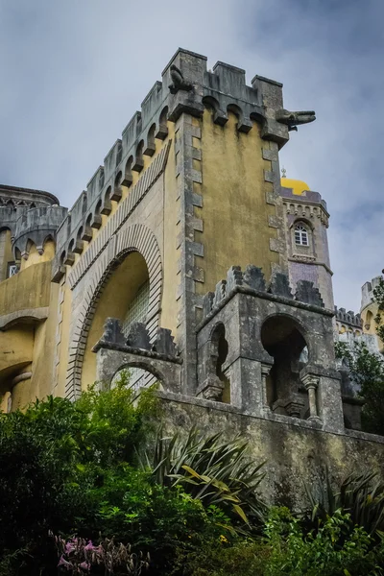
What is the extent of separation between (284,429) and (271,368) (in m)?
1.52

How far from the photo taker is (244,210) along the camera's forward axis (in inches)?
733

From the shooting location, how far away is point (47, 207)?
25938 millimetres

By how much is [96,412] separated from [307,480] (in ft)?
10.2

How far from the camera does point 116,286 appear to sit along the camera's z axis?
70.7ft

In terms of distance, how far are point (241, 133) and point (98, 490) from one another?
972 cm

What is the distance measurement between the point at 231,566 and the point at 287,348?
6.73 meters

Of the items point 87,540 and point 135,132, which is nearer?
point 87,540

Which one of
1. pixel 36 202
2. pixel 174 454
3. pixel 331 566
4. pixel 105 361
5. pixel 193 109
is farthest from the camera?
pixel 36 202

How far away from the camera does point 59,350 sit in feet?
74.4

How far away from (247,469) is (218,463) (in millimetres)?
730

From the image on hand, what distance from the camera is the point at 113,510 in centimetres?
1118

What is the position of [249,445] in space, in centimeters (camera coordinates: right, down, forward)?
(78, 216, 1392)

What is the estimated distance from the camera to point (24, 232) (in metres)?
25.8

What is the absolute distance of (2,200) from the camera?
107 ft

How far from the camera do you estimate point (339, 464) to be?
14.5 meters

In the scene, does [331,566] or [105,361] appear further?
[105,361]

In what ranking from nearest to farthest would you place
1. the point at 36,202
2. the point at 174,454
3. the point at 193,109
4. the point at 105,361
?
the point at 174,454, the point at 105,361, the point at 193,109, the point at 36,202

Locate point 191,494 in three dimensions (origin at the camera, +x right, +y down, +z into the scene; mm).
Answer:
(-6, 2466, 12125)

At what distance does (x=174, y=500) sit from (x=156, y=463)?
4.36 feet

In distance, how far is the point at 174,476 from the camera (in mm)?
12203

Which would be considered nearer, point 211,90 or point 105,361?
point 105,361

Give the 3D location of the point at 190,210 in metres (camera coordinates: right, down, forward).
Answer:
(-0.03, -1.36, 17.91)
